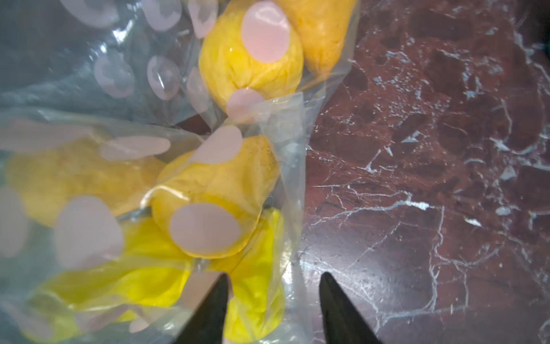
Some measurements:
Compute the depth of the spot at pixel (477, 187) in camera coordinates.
Roughly 17.3 centimetres.
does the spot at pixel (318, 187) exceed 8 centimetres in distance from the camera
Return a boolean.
true
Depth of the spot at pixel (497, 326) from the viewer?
Looks like 18.3 centimetres.
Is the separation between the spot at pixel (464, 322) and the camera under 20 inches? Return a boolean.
true
